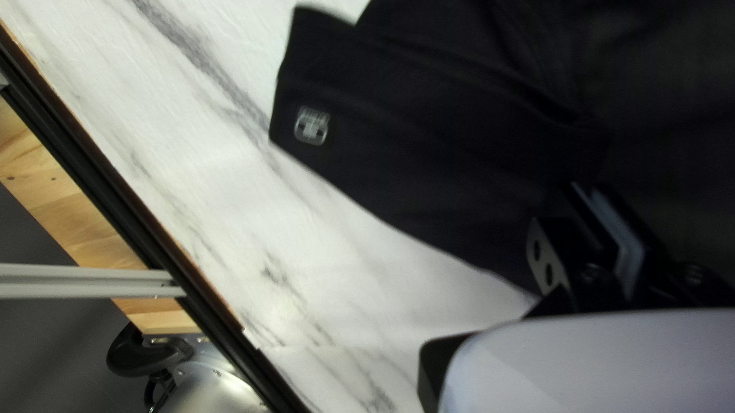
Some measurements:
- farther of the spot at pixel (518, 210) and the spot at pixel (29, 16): The spot at pixel (29, 16)
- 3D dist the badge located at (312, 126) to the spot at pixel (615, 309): 18 cm
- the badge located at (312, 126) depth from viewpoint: 24 cm
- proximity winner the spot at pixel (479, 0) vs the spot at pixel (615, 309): The spot at pixel (615, 309)
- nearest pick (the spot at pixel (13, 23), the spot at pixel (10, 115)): The spot at pixel (13, 23)
